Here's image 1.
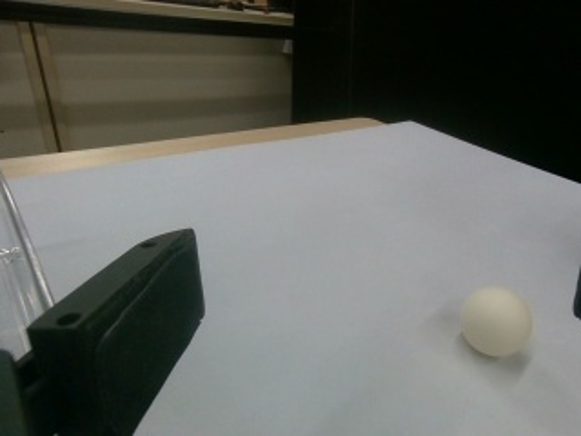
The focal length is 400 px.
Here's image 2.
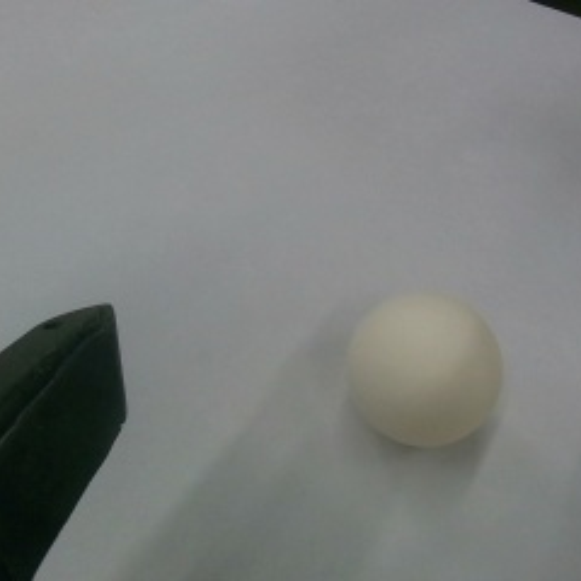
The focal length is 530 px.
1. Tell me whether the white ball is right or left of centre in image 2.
right
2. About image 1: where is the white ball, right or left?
right
